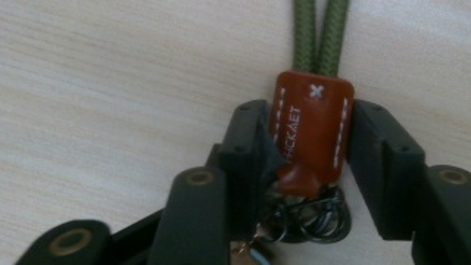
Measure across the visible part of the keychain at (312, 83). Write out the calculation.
Physical size ≈ 2.0 cm
Edges: (277, 82), (352, 85)
Size in the image = √((352 − 277)² + (85 − 82)²) = 75 px
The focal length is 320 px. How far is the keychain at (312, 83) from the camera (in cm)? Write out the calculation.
Depth = focal length × physical size / size in the image = 320 × 2.0 / 75 = 8.5 cm
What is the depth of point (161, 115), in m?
0.112
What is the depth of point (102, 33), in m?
0.107
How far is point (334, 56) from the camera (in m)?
0.104
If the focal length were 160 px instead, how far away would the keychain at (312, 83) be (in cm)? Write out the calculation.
Depth = focal length × physical size / size in the image = 160 × 2.0 / 75 = 4.3 cm
